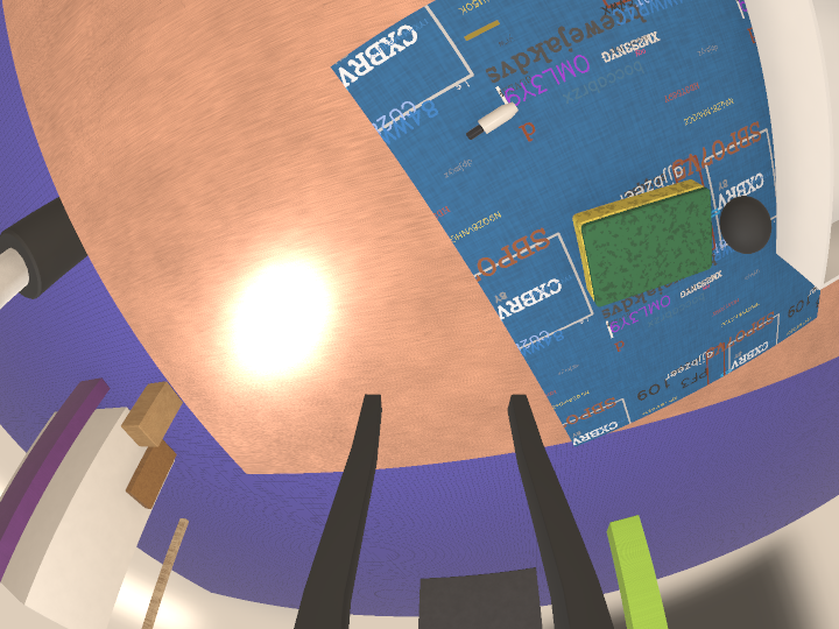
Input: Robot, how far forward along the gripper's pointing direction is the sponge from your fingertips?
Output: 4.8 inches
Input: Is the plug still farther away than 11 inches along the line the tool tip is pointing?
Output: nope
Input: How far does the camera sit from the ball?
Output: 8.0 inches
Input: What's the distance from the claw tips to the spot at (120, 30)?
Output: 13.2 inches
Input: sideways offset the spot at (547, 283) vs gripper
Output: 3.4 inches to the right
Input: With a tolerance of 2 inches, is the gripper pointed at the sponge?
Output: nope
